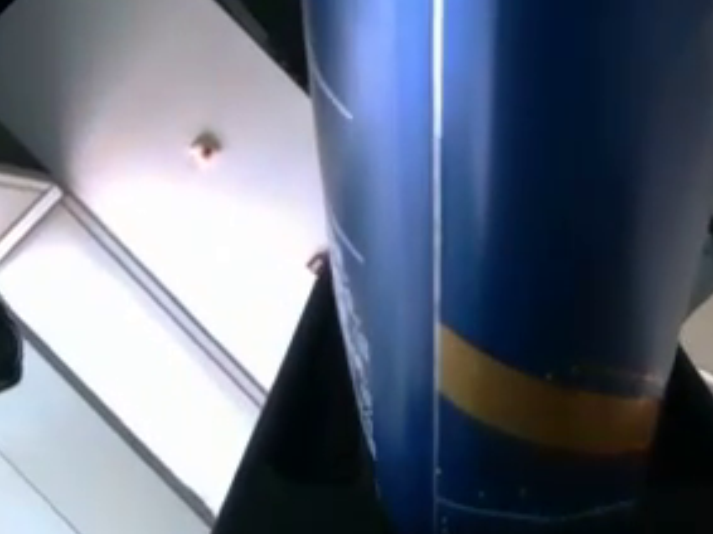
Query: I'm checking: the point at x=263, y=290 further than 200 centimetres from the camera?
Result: Yes
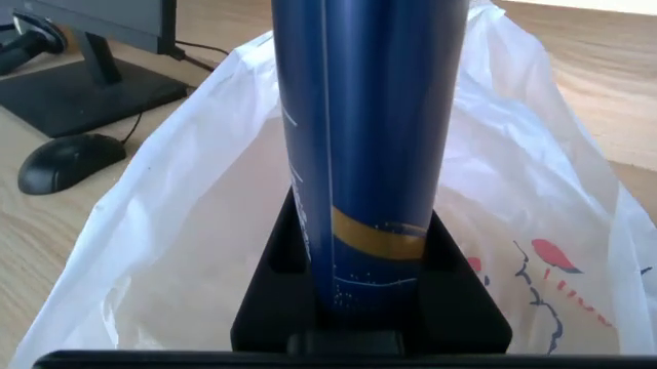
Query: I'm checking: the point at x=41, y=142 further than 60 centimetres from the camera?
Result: No
